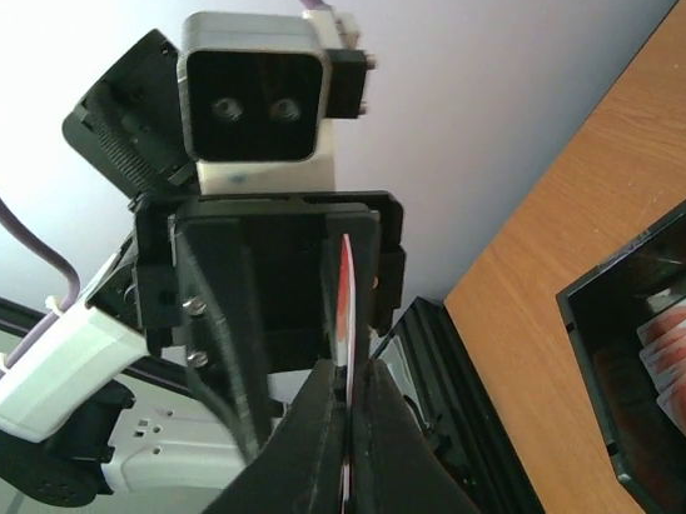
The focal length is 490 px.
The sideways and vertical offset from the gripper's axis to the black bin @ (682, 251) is 23.1 centimeters to the right and 11.0 centimeters down.
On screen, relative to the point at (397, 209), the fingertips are lower.
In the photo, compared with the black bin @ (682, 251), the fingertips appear lower.
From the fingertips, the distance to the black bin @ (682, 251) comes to 33.9 centimeters.
